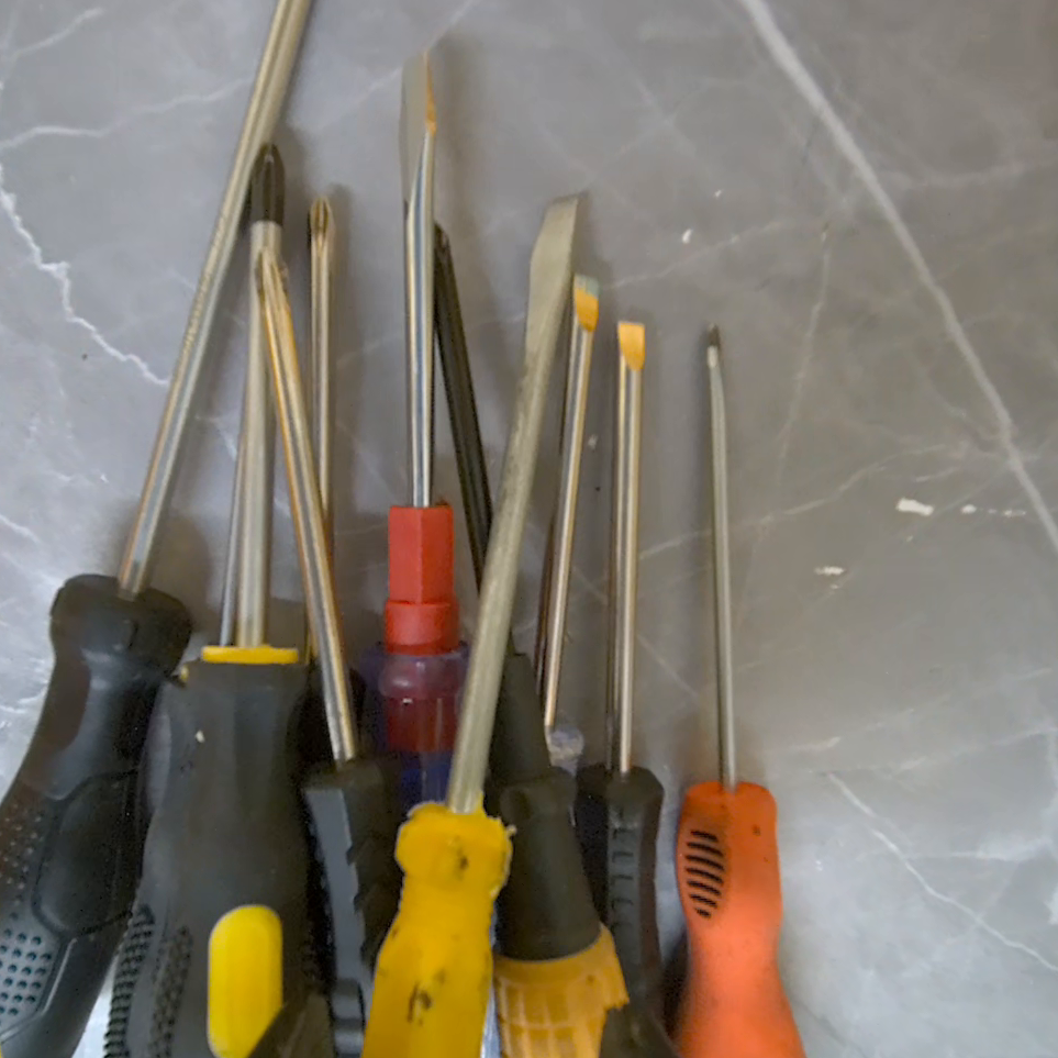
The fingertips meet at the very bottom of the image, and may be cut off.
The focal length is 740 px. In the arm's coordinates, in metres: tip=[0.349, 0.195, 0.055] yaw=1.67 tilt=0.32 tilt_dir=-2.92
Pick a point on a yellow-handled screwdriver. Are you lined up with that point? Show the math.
Yellow-handled screwdriver: at (429, 964)
Where the gripper would land: (443, 1044)
Gap right in the picture ≈ -0.002 m
Gap up in the picture ≈ 0.009 m
Picture right, in the arm's axes = (cos(yaw), sin(yaw)) = (cos(1.67), sin(1.67)) = (-0.099, 0.995)
Picture up, in the arm's axes = (-sin(yaw), cos(yaw)) = (-0.995, -0.099)
Move = gap right × picture right + gap up × picture up = -0.002 × (-0.099, 0.995) + 0.009 × (-0.995, -0.099) = (-0.009, -0.003) m
Goal = tip + move = (0.349, 0.195) + (-0.009, -0.003) = (0.340, 0.192) m
Distance to move = √((-0.009)² + (-0.003)²) = 0.009 m
Lined up (within 0.02 m)? 0.009 < 0.02, so yes
